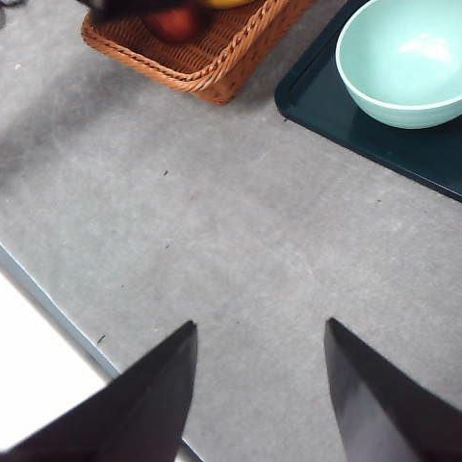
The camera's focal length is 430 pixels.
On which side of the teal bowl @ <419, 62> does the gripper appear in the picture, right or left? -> left
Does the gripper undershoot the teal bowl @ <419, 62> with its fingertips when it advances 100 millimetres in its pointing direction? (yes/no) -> yes
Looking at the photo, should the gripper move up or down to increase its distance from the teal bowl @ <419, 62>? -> down
